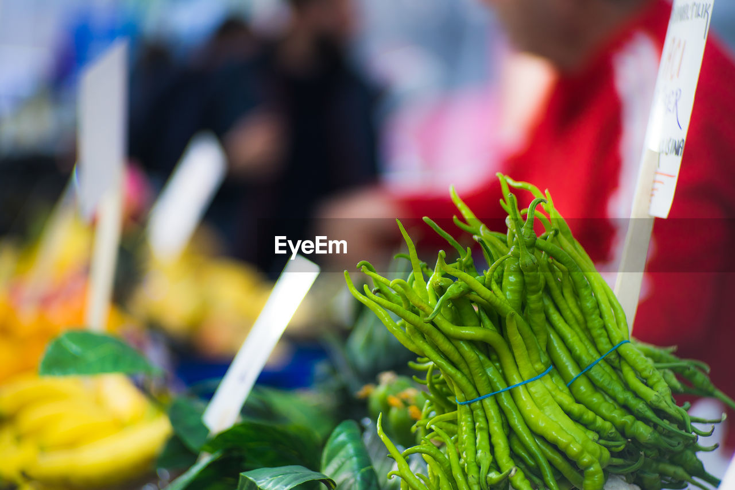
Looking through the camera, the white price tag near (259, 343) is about thirty-two inches away.
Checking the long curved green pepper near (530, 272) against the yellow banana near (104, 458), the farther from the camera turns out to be the yellow banana.
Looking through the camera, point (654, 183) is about twenty-six inches away.
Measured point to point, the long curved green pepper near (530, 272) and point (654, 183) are six inches apart.
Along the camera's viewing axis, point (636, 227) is twenty-six inches out.
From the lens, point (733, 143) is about twenty-eight inches away.
